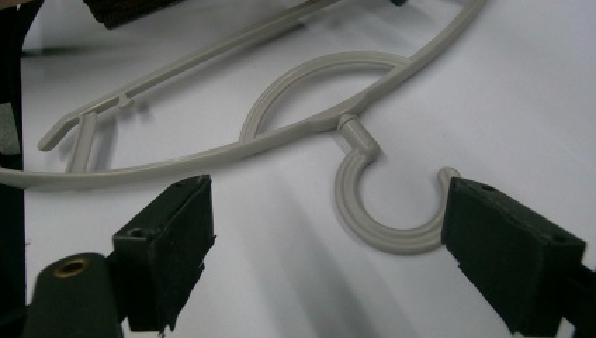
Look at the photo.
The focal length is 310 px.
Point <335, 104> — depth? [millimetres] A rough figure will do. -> 202
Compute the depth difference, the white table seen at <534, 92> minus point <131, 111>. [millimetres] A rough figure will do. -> -38
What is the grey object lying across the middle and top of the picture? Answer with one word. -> Hanger
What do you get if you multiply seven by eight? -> Seven multiplied by eight is fifty-six.
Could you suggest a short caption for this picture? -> A robot gripper's dark jaws reach toward a plastic item on a pale surface.
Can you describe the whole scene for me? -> A light grey plastic clothes hanger lies on a white surface, with its curved hook pointing toward the camera. Two dark gripper fingers come in from the lower left and lower right. Some dark objects are partly visible along the top and left edges.
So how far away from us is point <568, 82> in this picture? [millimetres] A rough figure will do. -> 188
